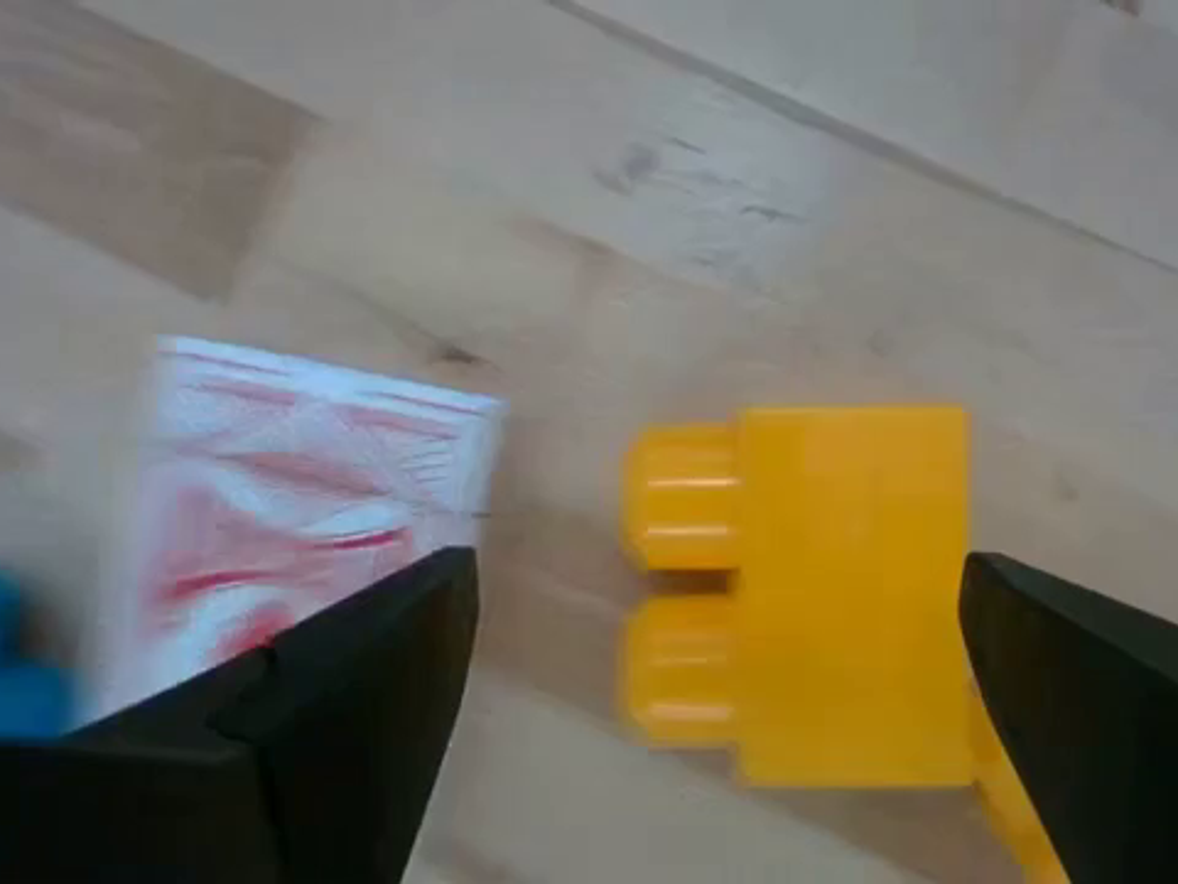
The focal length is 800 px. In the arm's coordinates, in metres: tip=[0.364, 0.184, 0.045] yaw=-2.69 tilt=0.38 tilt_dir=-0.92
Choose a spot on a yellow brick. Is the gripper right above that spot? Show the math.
Yellow brick: at (808, 602)
Going straight down, the gripper lands at: (720, 551)
Gap right in the image ≈ 0.014 m
Gap up in the image ≈ -0.008 m
Image right, in the arm's axes = (cos(yaw), sin(yaw)) = (cos(-2.69), sin(-2.69)) = (-0.900, -0.436)
Image up, in the arm's axes = (-sin(yaw), cos(yaw)) = (0.436, -0.900)
Move = gap right × image right + gap up × image up = 0.014 × (-0.900, -0.436) + (-0.008) × (0.436, -0.900) = (-0.016, 0.001) m
Target = tip + move = (0.364, 0.184) + (-0.016, 0.001) = (0.348, 0.185) m
Length of the move = √((-0.016)² + 0.001²) = 0.016 m
Lined up (within 0.02 m)? 0.016 < 0.02, so yes
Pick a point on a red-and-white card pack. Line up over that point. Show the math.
Red-and-white card pack: at (305, 514)
Going straight down, the gripper lands at: (720, 551)
Gap right in the image ≈ -0.077 m
Gap up in the image ≈ 0.005 m
Image right, in the arm's axes = (cos(yaw), sin(yaw)) = (cos(-2.69), sin(-2.69)) = (-0.900, -0.436)
Image up, in the arm's axes = (-sin(yaw), cos(yaw)) = (0.436, -0.900)
Move = gap right × image right + gap up × image up = -0.077 × (-0.900, -0.436) + 0.005 × (0.436, -0.900) = (0.071, 0.029) m
Target = tip + move = (0.364, 0.184) + (0.071, 0.029) = (0.435, 0.213) m
Length of the move = √(0.071² + 0.029²) = 0.077 m
Lined up to begin with (within 0.02 m)? 0.077 ≥ 0.02, so no
